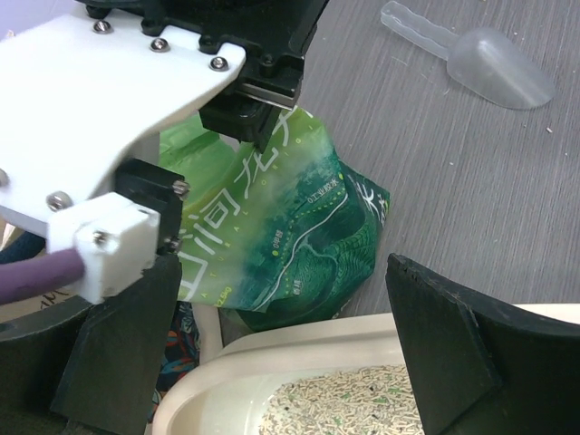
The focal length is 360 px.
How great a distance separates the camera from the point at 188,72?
10.9 cm

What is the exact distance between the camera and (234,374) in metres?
0.224

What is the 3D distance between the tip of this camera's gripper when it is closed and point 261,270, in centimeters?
12.6

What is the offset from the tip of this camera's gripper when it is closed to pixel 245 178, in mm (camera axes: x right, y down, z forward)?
(-30, -48, 109)

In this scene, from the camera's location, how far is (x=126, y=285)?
0.095 meters

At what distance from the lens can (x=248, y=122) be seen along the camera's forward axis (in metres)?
0.126

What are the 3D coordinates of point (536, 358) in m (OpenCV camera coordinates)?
(0.042, 0.024, 0.060)

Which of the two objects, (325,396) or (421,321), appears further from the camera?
(325,396)

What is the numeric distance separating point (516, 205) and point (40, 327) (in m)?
0.368

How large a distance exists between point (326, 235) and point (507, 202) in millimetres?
184

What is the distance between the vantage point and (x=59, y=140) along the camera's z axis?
86 millimetres

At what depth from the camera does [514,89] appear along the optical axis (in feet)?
1.199

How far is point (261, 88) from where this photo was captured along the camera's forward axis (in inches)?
4.64

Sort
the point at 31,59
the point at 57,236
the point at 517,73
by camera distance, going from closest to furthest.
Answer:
the point at 57,236 → the point at 31,59 → the point at 517,73

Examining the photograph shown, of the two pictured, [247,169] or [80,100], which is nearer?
[80,100]

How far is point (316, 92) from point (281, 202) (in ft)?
0.855

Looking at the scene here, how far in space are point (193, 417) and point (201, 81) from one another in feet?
0.791

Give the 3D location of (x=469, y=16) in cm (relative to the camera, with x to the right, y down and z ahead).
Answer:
(22.1, -25.1, 43.5)

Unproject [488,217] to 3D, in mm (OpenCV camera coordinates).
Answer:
(187, -2, 334)

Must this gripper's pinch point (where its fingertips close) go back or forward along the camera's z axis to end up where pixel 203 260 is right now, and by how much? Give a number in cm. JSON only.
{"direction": "forward", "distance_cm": 10.4}

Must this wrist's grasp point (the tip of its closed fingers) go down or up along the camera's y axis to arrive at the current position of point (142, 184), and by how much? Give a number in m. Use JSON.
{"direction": "up", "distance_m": 0.028}

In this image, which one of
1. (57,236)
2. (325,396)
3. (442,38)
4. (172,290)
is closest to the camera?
(57,236)

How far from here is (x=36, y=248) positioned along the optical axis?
9.6 centimetres

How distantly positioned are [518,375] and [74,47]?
0.137 metres

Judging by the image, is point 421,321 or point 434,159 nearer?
point 421,321

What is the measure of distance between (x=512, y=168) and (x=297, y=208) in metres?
0.225

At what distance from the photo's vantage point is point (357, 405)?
30.1cm
